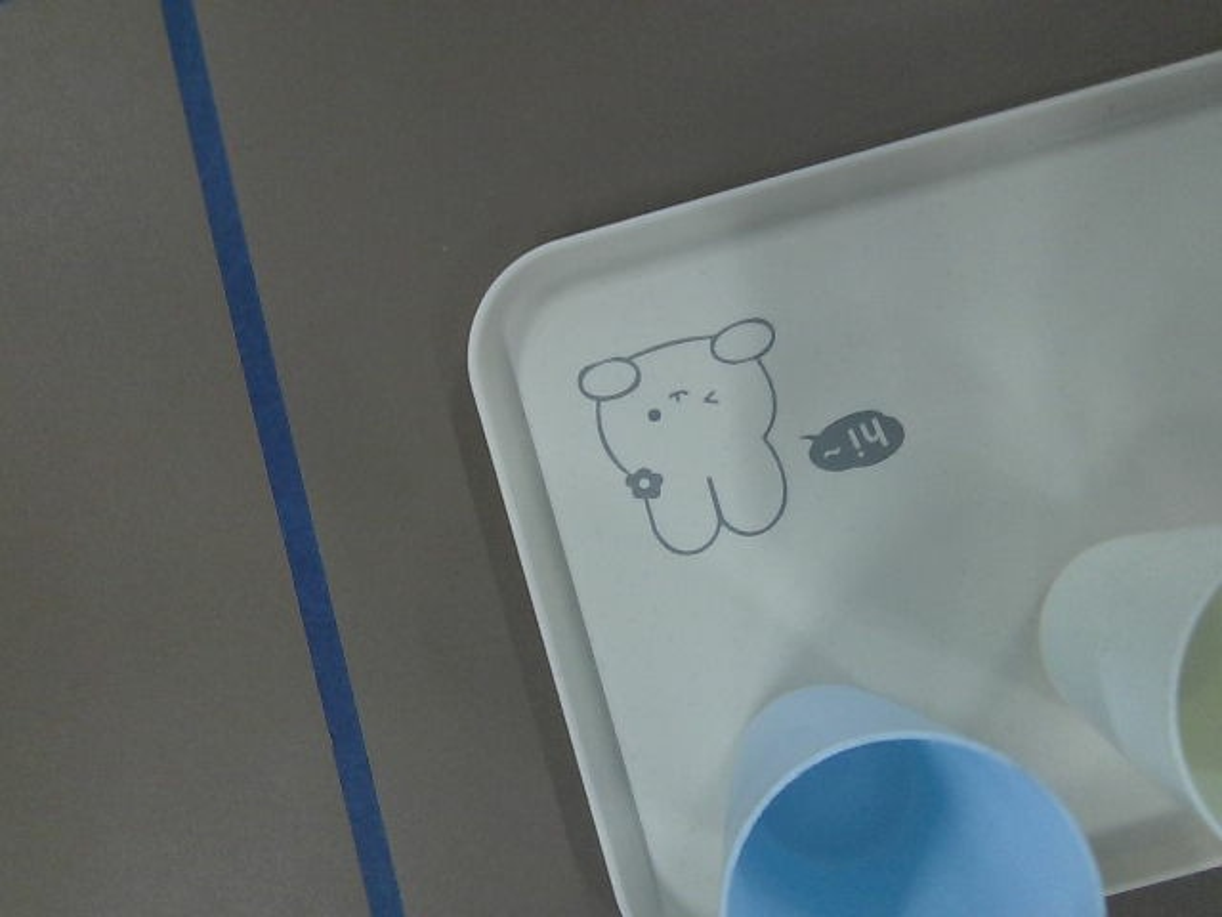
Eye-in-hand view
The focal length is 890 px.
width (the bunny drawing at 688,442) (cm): 4.9
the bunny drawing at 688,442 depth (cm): 26.5
